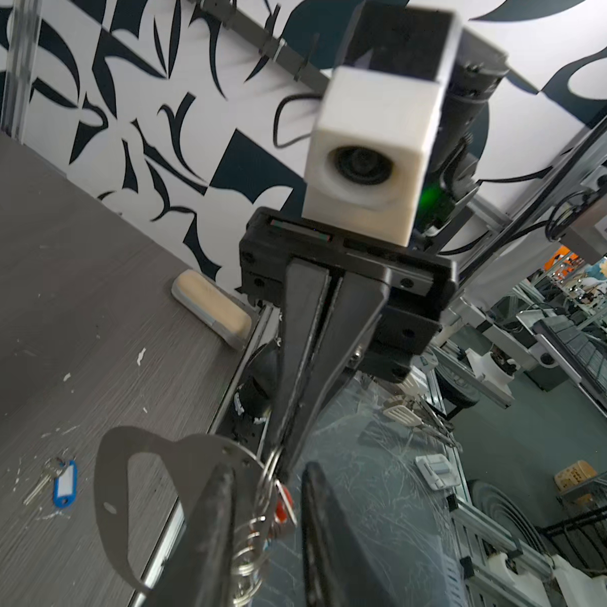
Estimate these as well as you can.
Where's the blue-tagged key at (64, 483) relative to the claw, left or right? left
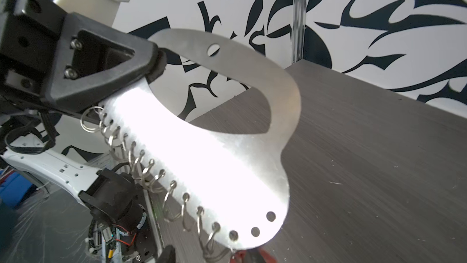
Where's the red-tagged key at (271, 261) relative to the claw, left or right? right
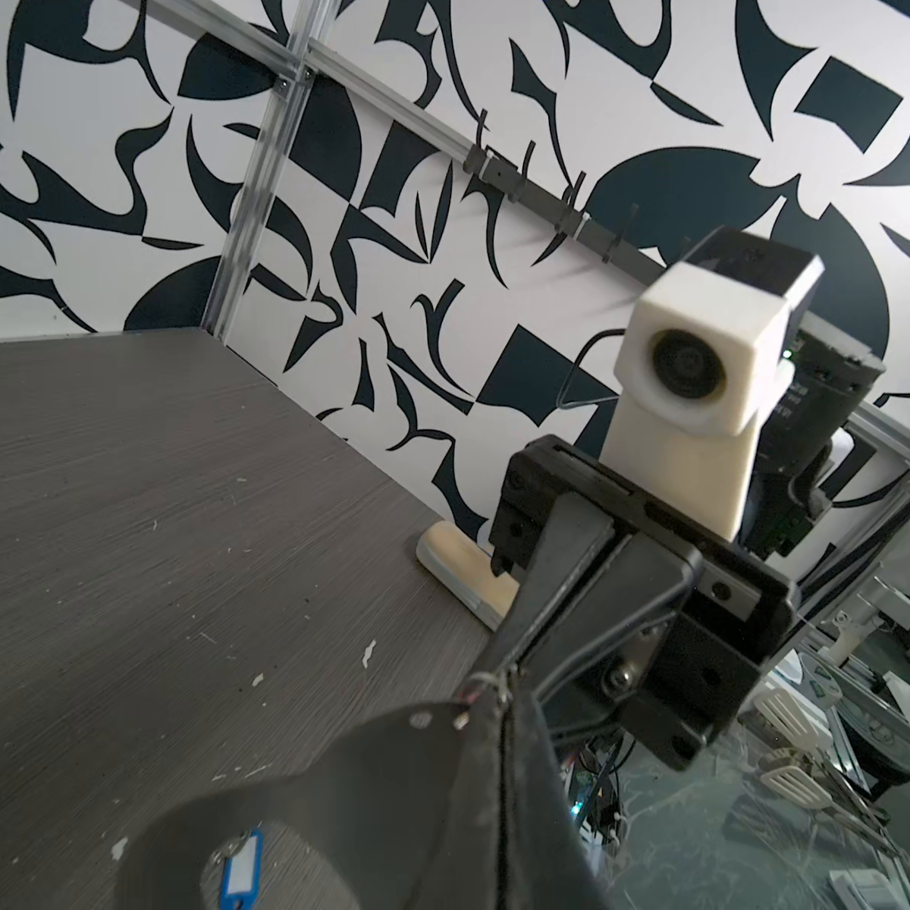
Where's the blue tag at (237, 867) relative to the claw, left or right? left
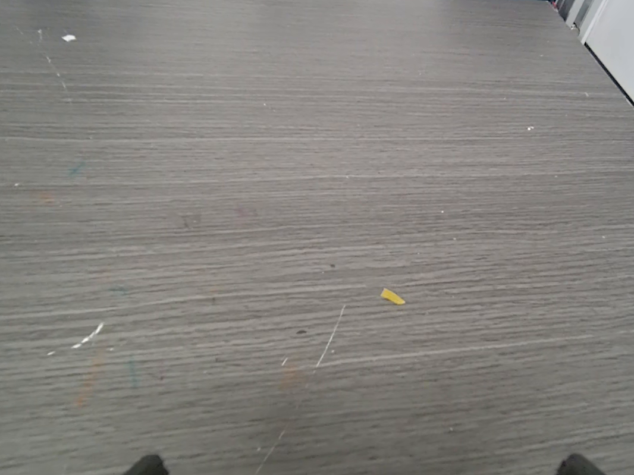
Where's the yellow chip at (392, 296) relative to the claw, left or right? right
